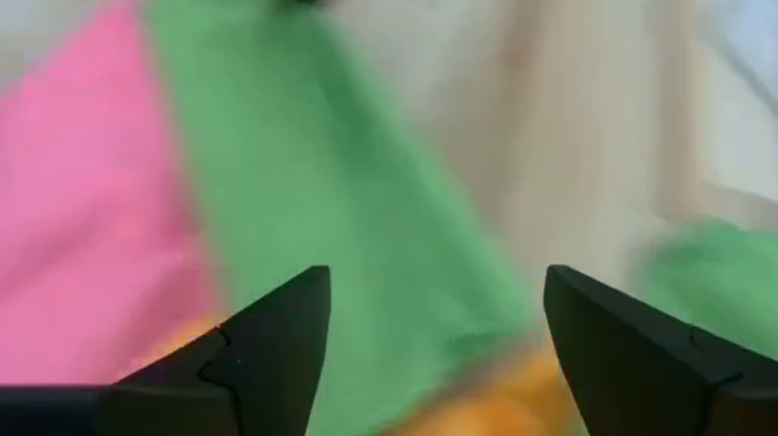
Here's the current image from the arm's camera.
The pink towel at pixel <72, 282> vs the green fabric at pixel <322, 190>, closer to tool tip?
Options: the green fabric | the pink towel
the green fabric
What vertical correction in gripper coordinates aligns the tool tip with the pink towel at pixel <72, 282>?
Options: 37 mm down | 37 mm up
37 mm down
